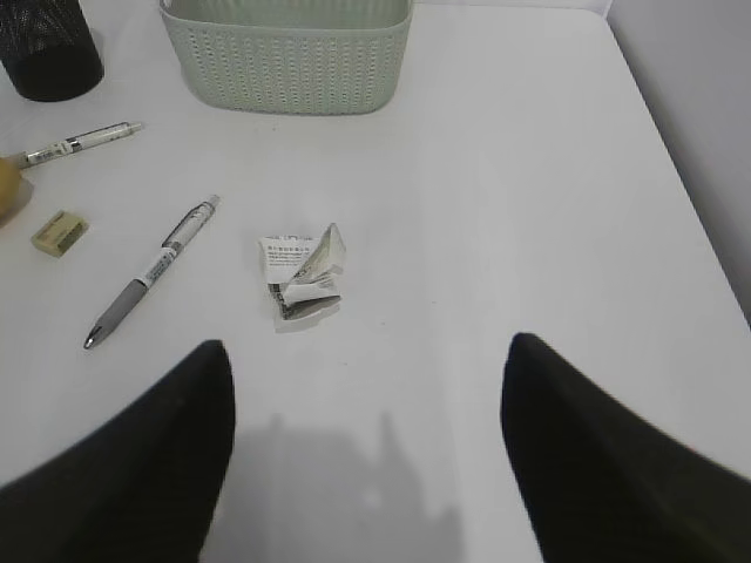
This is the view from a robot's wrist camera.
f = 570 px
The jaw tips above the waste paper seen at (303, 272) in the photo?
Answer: no
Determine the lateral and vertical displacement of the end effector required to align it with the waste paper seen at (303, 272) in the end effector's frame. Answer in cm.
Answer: left by 4.3 centimetres; down by 9.7 centimetres
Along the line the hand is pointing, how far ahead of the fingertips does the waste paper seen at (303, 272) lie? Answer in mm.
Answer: 255 millimetres
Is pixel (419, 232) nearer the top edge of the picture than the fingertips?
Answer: yes
